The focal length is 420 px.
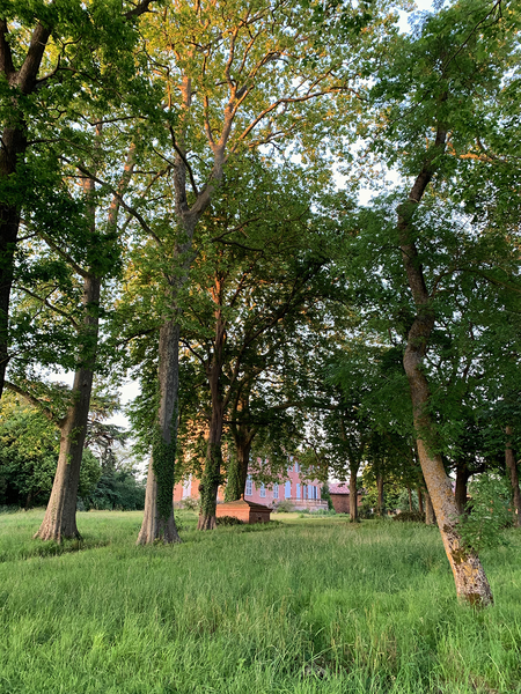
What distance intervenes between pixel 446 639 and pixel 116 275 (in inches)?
337

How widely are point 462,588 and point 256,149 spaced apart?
17318 mm

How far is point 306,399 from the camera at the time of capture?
68.8 feet

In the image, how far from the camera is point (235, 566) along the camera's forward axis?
24.8 feet

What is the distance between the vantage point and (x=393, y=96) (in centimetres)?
671

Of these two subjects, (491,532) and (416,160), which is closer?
(491,532)

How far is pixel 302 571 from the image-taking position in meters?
6.98

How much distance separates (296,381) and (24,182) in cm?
1662

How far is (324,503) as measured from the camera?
60438mm

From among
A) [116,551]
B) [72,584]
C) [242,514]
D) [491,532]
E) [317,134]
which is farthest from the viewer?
[242,514]

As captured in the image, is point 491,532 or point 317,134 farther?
point 317,134

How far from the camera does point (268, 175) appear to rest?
16.5 metres

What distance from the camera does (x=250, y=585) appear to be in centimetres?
593

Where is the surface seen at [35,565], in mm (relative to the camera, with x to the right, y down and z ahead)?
(-4368, 4233, 8195)

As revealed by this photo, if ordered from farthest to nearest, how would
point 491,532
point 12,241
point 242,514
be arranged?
point 242,514
point 12,241
point 491,532

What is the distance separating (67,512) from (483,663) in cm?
1239

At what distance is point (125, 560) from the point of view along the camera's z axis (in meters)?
8.48

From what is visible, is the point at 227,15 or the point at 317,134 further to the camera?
the point at 317,134

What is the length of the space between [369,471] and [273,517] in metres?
11.1

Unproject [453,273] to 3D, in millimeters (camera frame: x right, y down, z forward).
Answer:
(3374, -1287, 7395)

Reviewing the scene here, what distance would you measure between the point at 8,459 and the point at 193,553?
88.0 feet

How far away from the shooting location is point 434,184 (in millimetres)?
10156

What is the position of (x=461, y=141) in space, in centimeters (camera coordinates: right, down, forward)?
(347, -356, 731)
